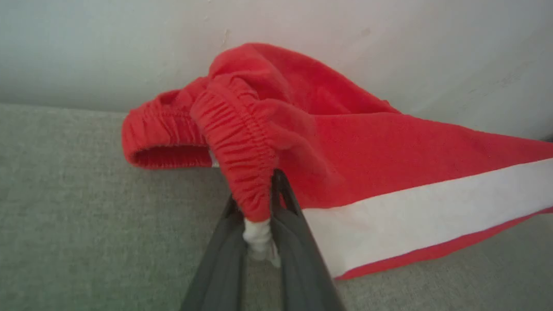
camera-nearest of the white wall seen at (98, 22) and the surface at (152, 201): surface at (152, 201)
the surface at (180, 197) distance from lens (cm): 11.8
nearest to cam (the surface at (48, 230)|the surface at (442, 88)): surface at (48, 230)
